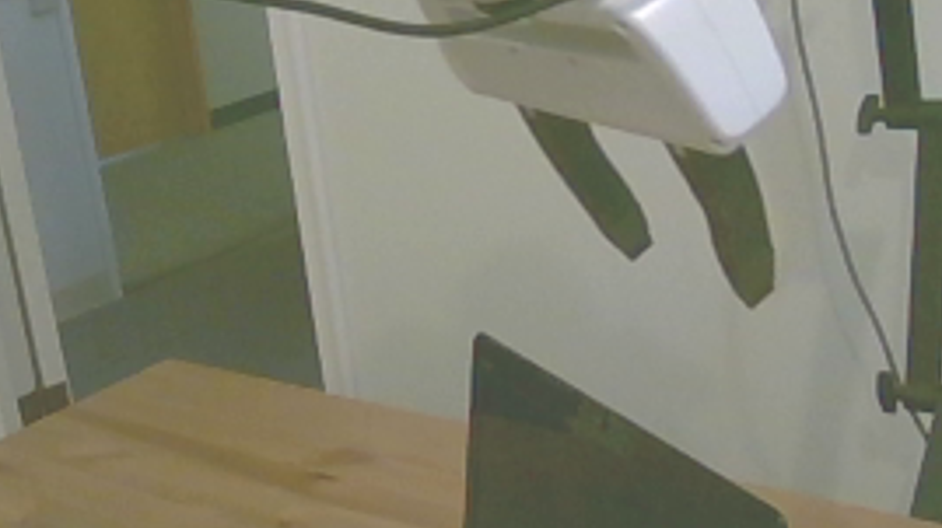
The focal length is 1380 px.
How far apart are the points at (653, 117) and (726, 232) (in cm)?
6.6
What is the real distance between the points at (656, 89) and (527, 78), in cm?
9.6
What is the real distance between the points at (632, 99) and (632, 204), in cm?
13.1
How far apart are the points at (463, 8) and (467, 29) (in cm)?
1.0
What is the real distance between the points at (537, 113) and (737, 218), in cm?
11.2
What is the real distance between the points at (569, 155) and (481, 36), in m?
0.071
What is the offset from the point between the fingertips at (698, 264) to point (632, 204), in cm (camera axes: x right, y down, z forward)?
-2.5, -2.7, 2.8
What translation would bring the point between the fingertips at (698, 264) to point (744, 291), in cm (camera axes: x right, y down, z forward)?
0.8, 1.0, -4.7
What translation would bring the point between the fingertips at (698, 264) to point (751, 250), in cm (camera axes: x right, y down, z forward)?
0.9, -0.8, -5.5
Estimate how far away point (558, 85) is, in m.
0.574
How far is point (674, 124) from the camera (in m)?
0.514
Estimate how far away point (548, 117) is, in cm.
62.2
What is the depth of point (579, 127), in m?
0.630
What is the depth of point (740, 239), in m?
0.563
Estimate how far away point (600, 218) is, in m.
0.650
